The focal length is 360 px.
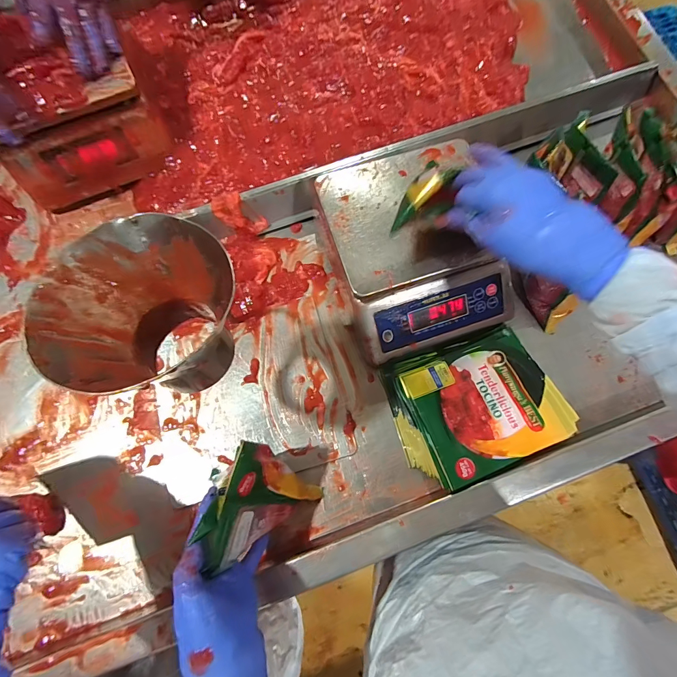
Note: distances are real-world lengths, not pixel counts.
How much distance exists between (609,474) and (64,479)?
147.4 centimetres

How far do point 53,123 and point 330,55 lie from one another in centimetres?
44.4

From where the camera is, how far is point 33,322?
28.1 centimetres

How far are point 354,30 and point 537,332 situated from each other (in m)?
0.627

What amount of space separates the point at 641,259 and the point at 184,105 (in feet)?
2.319

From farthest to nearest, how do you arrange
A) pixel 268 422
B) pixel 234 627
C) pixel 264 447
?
pixel 268 422
pixel 264 447
pixel 234 627

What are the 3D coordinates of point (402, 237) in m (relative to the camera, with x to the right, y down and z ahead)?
(0.083, -0.127, 0.468)

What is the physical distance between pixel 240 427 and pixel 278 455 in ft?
0.226

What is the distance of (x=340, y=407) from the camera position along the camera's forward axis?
1.687ft

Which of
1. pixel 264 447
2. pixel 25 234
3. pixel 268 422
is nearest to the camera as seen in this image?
pixel 264 447

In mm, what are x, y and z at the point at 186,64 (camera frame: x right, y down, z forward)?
(-263, -477, 675)

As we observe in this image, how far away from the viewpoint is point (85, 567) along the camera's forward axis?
46.4cm

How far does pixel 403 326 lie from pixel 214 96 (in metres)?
0.526

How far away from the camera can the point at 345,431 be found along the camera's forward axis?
0.501 meters

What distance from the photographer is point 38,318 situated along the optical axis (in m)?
0.287

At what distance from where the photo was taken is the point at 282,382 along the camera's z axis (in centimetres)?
53.0

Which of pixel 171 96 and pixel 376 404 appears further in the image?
pixel 171 96

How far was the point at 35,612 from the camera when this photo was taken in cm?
45.1

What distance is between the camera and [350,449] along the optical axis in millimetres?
493

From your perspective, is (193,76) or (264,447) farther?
(193,76)

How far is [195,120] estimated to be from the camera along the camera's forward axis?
25.45 inches

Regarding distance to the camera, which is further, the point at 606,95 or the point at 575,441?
the point at 606,95

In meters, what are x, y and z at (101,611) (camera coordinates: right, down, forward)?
(-0.285, 0.333, 0.446)
